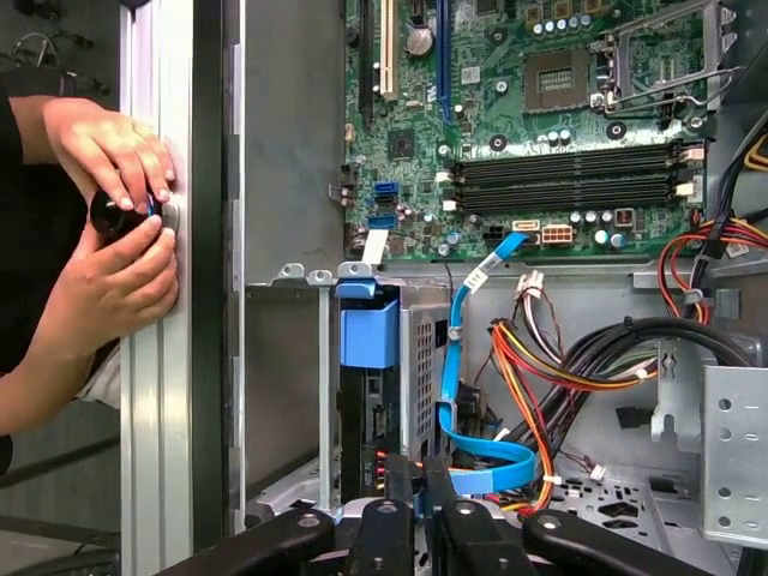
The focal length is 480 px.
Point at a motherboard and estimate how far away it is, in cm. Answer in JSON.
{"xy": [547, 120], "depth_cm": 31.8}
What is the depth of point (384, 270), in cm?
36.6
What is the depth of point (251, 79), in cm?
27.9
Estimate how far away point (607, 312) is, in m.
0.31
